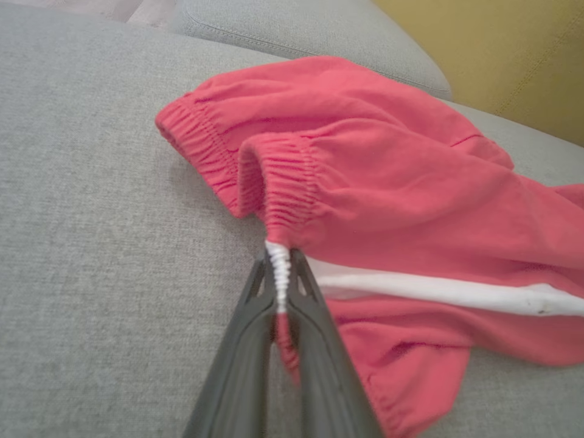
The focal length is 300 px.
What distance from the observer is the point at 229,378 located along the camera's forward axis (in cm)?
5.7

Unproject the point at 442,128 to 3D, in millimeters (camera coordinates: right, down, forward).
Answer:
(86, -52, 176)

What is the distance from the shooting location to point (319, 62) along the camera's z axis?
19.7 cm

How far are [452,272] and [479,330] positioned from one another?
0.089 ft

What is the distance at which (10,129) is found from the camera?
0.471ft

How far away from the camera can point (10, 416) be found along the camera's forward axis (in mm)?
79

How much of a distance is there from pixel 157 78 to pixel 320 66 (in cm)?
11.7

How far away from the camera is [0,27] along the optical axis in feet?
0.71

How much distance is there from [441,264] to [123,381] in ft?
0.45

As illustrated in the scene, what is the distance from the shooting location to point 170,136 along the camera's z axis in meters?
0.14

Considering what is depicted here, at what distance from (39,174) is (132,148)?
4.4 centimetres

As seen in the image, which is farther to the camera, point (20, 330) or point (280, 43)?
point (280, 43)

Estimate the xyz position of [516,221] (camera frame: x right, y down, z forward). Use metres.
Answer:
(0.107, 0.001, 0.144)

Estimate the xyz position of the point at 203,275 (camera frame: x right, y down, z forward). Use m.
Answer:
(-0.037, 0.024, 0.123)

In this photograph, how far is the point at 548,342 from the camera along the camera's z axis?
0.476 ft

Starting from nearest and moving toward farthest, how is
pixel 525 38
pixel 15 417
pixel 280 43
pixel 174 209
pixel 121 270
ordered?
pixel 15 417 < pixel 121 270 < pixel 174 209 < pixel 280 43 < pixel 525 38

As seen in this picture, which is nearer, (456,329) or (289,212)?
(289,212)

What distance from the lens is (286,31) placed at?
1.616 ft

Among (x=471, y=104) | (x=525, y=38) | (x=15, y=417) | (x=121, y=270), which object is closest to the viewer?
(x=15, y=417)

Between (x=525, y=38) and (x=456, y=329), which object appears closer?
(x=456, y=329)

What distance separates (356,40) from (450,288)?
547mm

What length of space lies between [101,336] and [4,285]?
41 mm

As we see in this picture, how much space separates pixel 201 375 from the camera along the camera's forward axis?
0.10 metres
